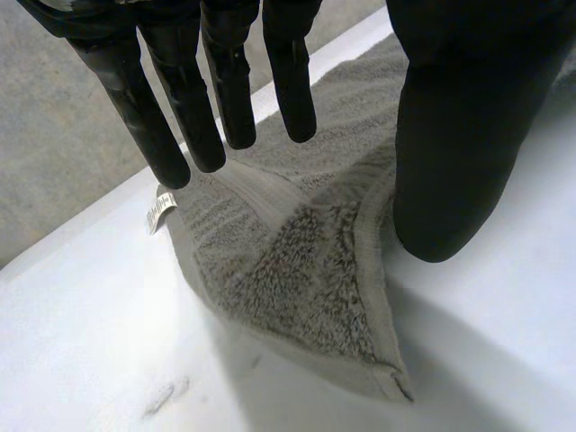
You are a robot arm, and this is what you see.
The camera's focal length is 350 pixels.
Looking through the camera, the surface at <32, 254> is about 57.9 centimeters away.
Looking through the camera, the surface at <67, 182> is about 62.5 centimeters away.
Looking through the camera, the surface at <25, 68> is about 55.4 centimeters away.
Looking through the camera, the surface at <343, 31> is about 76.5 centimeters away.
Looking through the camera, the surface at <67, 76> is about 58.0 centimeters away.
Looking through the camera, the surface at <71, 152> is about 61.5 centimeters away.
